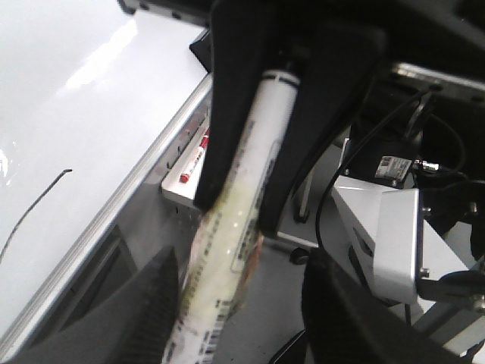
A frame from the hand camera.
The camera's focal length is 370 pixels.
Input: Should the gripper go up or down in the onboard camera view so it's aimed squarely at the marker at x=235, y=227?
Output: In this camera frame, the fingers aim at the marker at x=235, y=227 once they move up.
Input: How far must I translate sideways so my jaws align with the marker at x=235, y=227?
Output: The left/right displacement of the marker at x=235, y=227 relative to the tool tip is 0.002 meters to the left.
